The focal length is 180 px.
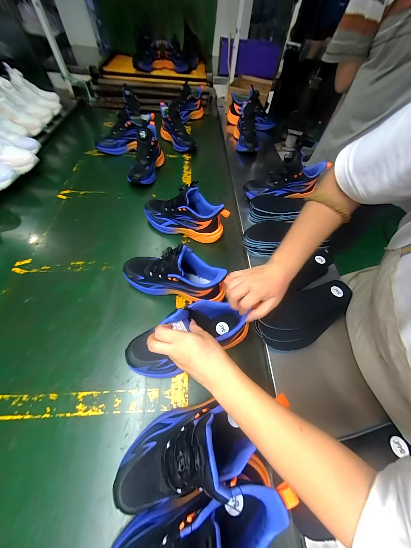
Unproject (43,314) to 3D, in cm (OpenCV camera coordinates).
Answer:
(-37.2, 9.2, 42.1)

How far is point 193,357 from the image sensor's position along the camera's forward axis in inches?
9.37

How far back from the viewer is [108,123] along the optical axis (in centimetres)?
102.2

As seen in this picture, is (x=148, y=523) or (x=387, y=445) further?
(x=387, y=445)

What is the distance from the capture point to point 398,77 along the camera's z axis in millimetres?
510

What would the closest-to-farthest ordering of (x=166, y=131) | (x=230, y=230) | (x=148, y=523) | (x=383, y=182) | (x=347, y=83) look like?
(x=383, y=182)
(x=148, y=523)
(x=230, y=230)
(x=347, y=83)
(x=166, y=131)

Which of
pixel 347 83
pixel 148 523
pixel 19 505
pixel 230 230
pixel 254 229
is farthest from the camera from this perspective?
pixel 347 83

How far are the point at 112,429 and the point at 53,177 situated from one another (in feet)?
3.199

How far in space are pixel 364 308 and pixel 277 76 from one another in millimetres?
1381

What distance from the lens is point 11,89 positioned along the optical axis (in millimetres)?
845

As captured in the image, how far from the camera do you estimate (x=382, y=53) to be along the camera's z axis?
0.515 metres

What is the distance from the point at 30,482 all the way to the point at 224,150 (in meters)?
1.220

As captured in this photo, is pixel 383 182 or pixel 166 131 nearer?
pixel 383 182

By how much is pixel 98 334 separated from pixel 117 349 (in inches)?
2.30

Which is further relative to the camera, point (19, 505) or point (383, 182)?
point (19, 505)

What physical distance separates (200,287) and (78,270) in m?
0.347

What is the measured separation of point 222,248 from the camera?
552mm

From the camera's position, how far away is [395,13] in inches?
18.61

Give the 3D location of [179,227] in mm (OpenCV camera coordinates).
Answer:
(-76, -136, 530)

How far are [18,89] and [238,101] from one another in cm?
107.6

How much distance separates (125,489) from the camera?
24.8cm

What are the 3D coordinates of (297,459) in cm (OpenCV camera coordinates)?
(8.6, 17.5, 17.2)

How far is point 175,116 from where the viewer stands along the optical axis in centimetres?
83.1
